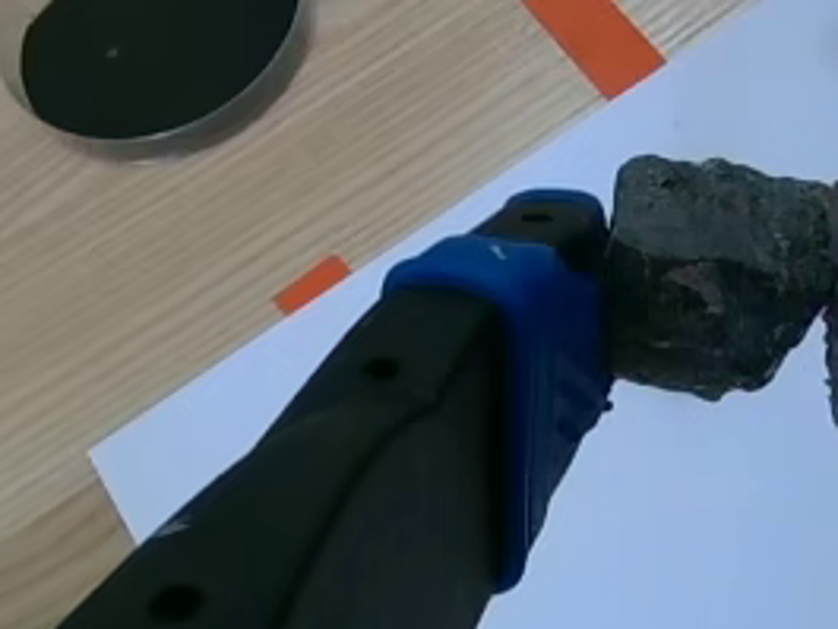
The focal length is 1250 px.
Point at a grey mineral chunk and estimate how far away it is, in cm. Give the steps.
Position in the image: (719, 270)
Edge pixels: (704, 395), (733, 166)
Size in the image = √((733 - 704)² + (395 - 166)²) = 231 px
True size ≈ 2.5 cm
Depth = focal length · true size / size in the image = 1250 · 2.5 / 231 = 13.5 cm
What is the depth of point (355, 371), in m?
0.10
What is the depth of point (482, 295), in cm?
11.1
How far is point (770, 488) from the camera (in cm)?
28.3
